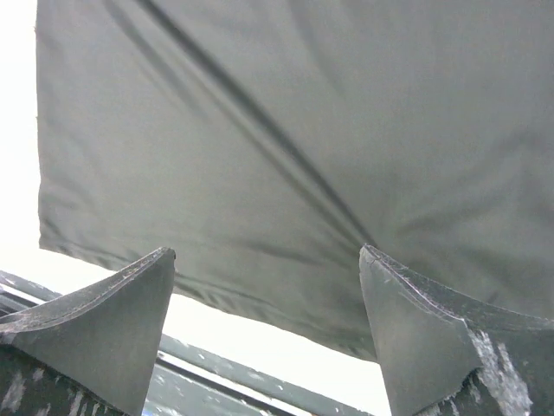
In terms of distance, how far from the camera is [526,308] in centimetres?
19.4

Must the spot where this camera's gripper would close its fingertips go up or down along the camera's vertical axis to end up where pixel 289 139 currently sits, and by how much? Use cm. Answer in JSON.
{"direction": "up", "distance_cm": 7.0}

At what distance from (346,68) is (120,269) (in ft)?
0.930

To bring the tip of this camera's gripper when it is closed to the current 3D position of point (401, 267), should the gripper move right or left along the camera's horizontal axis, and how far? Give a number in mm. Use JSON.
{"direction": "right", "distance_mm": 47}

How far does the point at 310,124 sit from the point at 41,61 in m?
0.314

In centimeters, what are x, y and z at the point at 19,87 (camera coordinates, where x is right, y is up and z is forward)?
(-29.3, 13.8, 37.8)

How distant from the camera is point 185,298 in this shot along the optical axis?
1.014 feet

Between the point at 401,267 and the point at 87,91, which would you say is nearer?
the point at 401,267

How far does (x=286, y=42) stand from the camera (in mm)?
233

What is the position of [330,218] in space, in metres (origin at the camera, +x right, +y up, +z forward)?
(0.036, -0.006, 0.238)

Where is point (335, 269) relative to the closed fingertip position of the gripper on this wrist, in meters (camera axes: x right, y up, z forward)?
(0.046, -0.023, 0.093)

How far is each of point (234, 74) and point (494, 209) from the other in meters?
0.197

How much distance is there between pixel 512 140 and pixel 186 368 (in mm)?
318

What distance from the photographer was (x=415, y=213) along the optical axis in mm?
213

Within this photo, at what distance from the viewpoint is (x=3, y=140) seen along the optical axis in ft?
1.334

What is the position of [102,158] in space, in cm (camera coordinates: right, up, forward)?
(-17.5, 5.1, 33.3)

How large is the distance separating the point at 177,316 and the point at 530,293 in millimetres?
274

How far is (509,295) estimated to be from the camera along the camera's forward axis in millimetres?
196

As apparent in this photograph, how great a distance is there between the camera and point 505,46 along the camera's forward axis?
0.595 ft

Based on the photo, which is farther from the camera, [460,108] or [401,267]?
[460,108]

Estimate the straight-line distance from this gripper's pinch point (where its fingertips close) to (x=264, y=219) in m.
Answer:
0.113

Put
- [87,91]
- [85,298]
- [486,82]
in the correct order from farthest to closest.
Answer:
[87,91] > [486,82] > [85,298]

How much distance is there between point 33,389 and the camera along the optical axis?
0.064 m

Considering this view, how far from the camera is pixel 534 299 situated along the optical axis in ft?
0.627

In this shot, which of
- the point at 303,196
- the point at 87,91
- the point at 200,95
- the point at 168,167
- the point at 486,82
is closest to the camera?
the point at 486,82

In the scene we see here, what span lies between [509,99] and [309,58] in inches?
4.81

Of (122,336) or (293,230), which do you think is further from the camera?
(293,230)
